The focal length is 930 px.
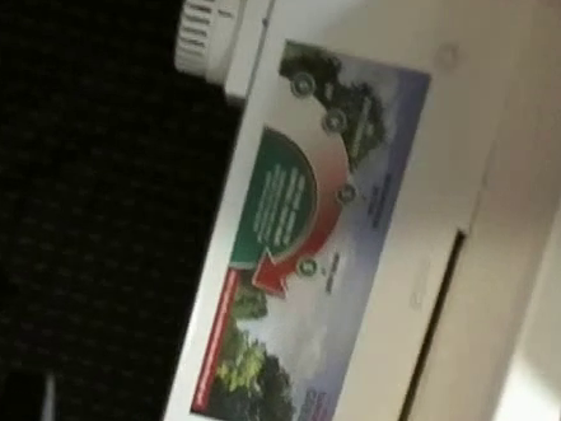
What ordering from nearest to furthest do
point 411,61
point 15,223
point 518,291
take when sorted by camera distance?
point 518,291, point 411,61, point 15,223

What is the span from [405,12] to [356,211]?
10.3 cm

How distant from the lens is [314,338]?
0.507 m

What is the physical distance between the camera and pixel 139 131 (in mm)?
1127

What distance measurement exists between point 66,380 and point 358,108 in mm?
759

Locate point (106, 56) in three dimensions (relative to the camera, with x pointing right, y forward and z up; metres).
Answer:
(-0.209, 1.120, 0.184)

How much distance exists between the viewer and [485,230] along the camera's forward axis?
1.539 feet

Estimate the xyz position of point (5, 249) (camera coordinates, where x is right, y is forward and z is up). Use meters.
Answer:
(-0.340, 1.127, -0.047)

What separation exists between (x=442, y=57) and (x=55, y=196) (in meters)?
0.720

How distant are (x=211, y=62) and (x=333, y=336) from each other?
0.538ft

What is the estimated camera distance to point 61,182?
112.7 centimetres

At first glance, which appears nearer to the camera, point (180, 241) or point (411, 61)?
point (411, 61)

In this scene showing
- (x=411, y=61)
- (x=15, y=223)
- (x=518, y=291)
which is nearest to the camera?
(x=518, y=291)

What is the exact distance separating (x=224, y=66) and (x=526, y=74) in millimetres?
154

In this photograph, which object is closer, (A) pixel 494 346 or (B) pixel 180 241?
(A) pixel 494 346

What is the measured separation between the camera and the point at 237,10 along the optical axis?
51.0 centimetres

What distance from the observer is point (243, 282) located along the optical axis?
504 millimetres

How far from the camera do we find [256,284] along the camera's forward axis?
50.4 centimetres

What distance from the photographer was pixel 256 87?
501mm

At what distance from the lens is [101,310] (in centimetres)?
113.9

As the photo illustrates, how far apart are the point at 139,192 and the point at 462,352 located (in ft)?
2.462

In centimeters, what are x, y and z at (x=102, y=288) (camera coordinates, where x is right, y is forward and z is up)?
(-22.0, 113.7, -9.5)
